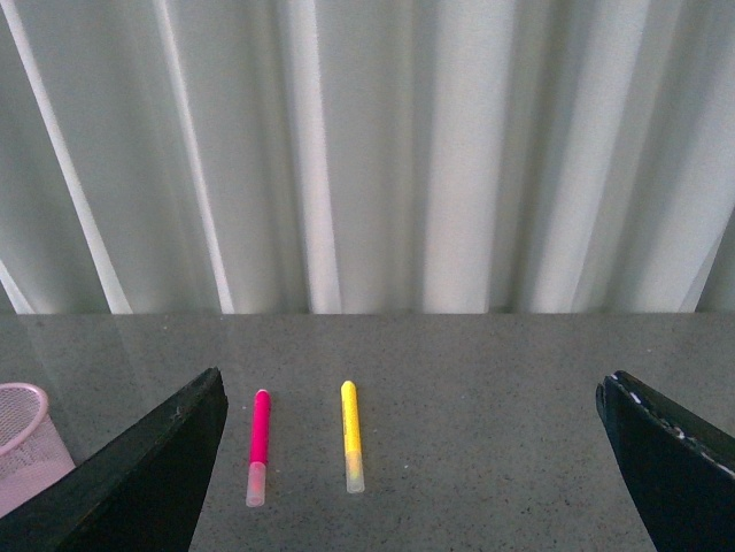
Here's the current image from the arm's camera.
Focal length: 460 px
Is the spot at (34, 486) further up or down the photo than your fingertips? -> down
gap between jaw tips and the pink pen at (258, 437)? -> 381 millimeters
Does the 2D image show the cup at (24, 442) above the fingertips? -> no
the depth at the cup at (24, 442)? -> 337 millimeters
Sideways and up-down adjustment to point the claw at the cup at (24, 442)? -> 264 millimeters left and 203 millimeters down
